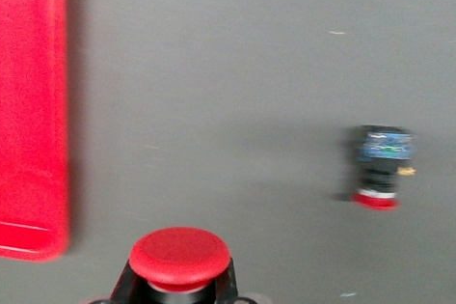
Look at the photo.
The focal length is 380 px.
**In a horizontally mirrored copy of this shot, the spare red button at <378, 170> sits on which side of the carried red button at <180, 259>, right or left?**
left

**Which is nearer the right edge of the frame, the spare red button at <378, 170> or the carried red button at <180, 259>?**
the spare red button

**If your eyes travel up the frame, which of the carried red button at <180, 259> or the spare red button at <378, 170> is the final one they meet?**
the spare red button

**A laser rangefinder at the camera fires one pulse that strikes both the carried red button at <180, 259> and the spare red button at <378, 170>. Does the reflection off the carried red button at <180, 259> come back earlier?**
yes

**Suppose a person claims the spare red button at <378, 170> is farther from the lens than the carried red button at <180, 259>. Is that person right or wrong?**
right

